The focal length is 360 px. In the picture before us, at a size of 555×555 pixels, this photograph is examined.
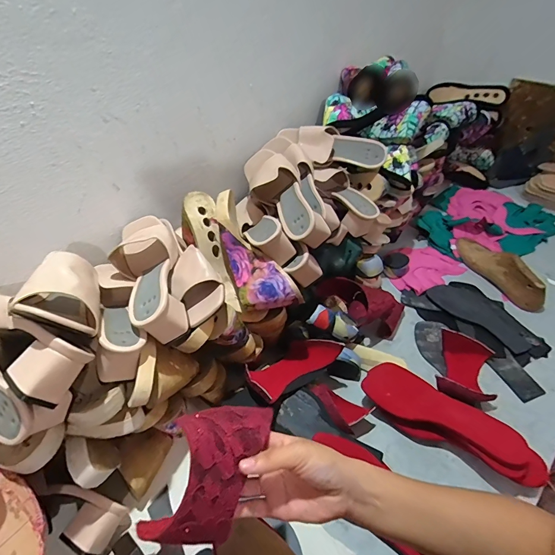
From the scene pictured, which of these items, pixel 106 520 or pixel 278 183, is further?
pixel 278 183

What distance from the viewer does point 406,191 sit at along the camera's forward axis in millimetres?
800

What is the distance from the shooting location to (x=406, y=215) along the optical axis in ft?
3.03

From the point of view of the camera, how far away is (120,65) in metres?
0.50

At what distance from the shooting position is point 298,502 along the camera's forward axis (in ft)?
1.09

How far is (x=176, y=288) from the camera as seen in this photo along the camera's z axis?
52.0 centimetres

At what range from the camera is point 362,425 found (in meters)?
0.62

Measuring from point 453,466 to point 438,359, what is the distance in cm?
19.4

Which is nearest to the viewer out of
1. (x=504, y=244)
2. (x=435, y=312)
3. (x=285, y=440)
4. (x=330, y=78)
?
(x=285, y=440)

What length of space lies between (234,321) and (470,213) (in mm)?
827

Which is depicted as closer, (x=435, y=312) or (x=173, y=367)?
(x=173, y=367)

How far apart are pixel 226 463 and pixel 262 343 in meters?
0.33

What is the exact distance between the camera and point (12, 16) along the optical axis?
399mm

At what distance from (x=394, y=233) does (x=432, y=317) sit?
10.12 inches

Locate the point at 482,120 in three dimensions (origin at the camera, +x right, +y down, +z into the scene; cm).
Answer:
(59.6, -45.8, 104.2)

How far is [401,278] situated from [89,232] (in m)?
0.66

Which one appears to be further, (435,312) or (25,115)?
(435,312)

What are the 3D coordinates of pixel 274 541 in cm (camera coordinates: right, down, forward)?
(-0.3, 30.7, 41.6)

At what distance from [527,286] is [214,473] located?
0.74 m

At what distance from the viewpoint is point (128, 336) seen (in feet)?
1.48

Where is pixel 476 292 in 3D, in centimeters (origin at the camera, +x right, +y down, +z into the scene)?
(44.5, 3.4, 80.1)

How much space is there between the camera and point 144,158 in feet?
1.92

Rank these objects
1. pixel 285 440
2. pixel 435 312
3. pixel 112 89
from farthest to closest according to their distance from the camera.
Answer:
pixel 435 312 → pixel 112 89 → pixel 285 440
